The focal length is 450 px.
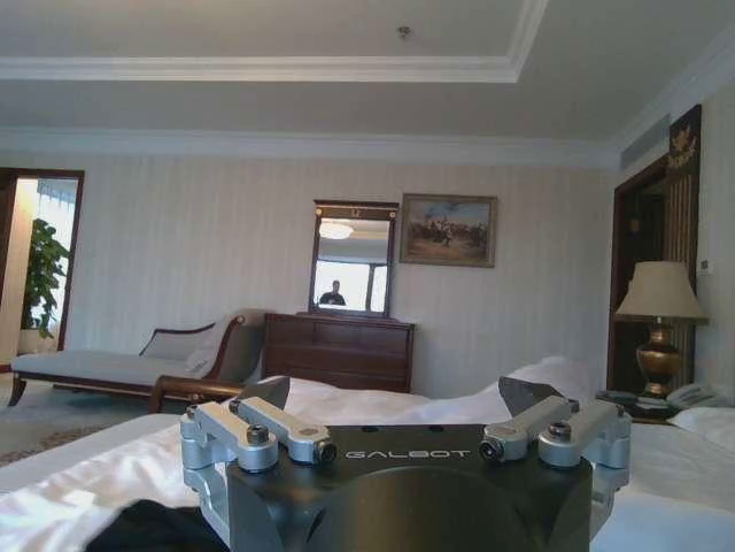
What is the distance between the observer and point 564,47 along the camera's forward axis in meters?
2.511

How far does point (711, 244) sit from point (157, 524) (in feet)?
9.089

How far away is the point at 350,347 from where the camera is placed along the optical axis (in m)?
3.372

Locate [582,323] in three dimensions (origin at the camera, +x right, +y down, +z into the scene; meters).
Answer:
(1.716, 0.349, 3.625)

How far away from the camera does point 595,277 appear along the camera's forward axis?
3.643 metres

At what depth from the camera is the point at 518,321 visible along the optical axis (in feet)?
12.103

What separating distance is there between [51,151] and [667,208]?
5176 mm

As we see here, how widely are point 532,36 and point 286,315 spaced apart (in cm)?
242.0

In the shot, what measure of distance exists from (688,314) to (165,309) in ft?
12.667

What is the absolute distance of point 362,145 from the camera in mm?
3947

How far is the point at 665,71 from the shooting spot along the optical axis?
2.672 m

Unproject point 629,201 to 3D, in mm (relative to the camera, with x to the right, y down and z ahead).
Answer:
(2027, -608, 3499)

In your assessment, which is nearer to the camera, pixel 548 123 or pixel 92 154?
pixel 548 123

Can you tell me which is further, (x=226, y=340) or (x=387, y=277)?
(x=387, y=277)

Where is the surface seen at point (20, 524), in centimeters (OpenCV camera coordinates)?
(-48.2, 33.8, 62.2)

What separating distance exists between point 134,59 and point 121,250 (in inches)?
68.34

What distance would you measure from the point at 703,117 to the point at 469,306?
1966 mm

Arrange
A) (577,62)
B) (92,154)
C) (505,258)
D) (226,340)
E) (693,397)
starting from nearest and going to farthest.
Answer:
(693,397) < (577,62) < (226,340) < (505,258) < (92,154)

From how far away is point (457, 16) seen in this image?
2489 millimetres

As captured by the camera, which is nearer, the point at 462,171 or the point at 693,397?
the point at 693,397

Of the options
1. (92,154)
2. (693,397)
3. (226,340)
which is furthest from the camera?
(92,154)

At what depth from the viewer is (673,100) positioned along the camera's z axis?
9.177 feet

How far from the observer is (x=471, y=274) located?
3766 mm
